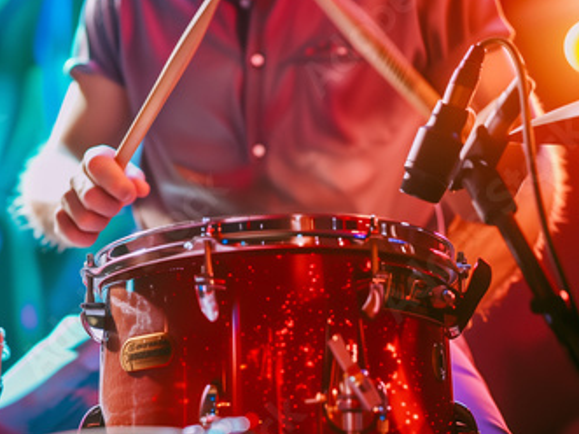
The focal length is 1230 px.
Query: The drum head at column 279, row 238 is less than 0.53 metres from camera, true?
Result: no
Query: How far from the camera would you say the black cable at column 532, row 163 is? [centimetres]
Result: 98.9
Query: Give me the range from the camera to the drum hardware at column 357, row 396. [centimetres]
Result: 105.9
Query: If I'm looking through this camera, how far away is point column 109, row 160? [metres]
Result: 1.261
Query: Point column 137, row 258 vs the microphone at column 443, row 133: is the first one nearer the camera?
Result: no
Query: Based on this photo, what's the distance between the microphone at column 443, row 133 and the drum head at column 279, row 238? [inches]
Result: 7.2
